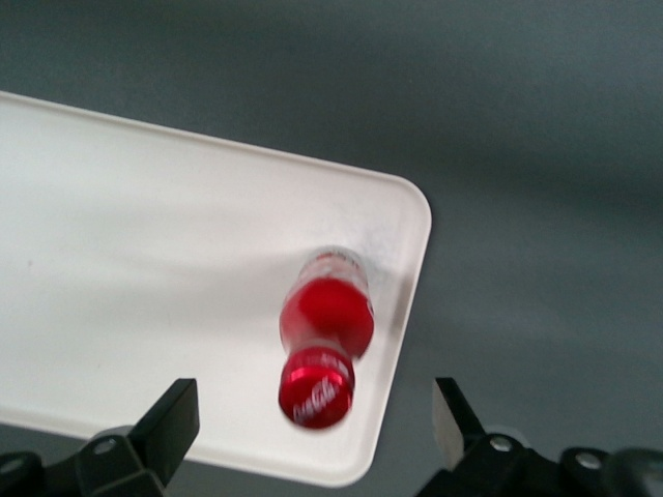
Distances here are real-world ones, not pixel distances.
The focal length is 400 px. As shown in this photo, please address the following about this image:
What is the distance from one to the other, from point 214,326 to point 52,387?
0.152 m

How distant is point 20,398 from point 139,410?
0.334 feet

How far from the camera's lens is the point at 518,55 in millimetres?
296

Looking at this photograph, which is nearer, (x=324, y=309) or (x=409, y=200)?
(x=324, y=309)

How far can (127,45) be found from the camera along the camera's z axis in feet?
0.965

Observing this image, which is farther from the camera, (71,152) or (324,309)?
(71,152)

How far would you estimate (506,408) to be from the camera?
0.340 meters

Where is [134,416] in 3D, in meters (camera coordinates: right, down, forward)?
(-0.174, 0.145, 0.341)

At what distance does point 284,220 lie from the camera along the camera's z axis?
0.314 m

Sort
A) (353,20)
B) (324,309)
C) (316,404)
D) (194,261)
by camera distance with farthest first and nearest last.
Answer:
(194,261)
(353,20)
(324,309)
(316,404)

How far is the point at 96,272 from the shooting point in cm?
32.1

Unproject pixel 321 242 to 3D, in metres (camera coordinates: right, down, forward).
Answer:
(-0.012, -0.005, 0.316)

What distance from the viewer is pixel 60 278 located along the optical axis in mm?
321

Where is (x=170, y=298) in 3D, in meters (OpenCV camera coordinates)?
(-0.135, 0.041, 0.324)

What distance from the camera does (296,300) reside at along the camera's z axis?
0.668ft

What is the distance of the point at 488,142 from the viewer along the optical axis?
1.002 feet

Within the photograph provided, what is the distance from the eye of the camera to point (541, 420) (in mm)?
342

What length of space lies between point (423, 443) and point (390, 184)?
225 mm

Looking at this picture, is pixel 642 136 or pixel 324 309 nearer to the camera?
pixel 324 309

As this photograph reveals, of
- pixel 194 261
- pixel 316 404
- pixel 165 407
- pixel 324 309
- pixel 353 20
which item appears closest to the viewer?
pixel 165 407

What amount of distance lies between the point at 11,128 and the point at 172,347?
209mm

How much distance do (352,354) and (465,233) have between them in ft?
0.554

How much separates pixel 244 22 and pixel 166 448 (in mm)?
287
